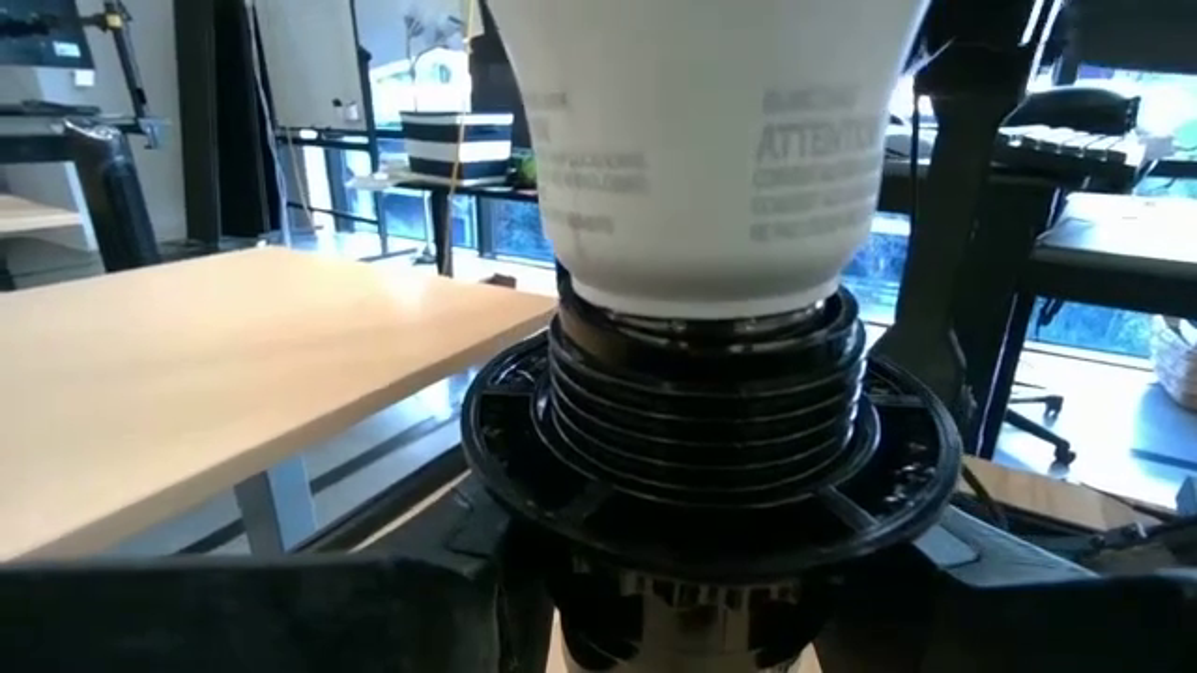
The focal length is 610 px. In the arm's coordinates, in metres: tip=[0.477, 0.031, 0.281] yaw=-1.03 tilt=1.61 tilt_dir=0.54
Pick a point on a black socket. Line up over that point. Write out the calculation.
Black socket: at (709, 559)
Spot straight below the gripper: below the picture
Error right in the picture ~ 0.001 m
Error up in the picture ~ -0.047 m, ignoring height (the point only appears above the landing spot because of the viewpoint)
Picture right, in the arm's axes = (cos(yaw), sin(yaw)) = (cos(-1.03), sin(-1.03)) = (0.515, -0.857)
Picture up, in the arm's axes = (-sin(yaw), cos(yaw)) = (0.857, 0.515)
Move = error right * picture right + error up * picture up = 0.001 * (0.515, -0.857) + (-0.047) * (0.857, 0.515) = (-0.040, -0.025) m
Target = tip + move = (0.477, 0.031) + (-0.040, -0.025) = (0.437, 0.006) m
Distance to move = sqrt((-0.040)**2 + (-0.025)**2) = 0.047 m
Already lined up (within 0.02 m)? 0.047 >= 0.02, so no
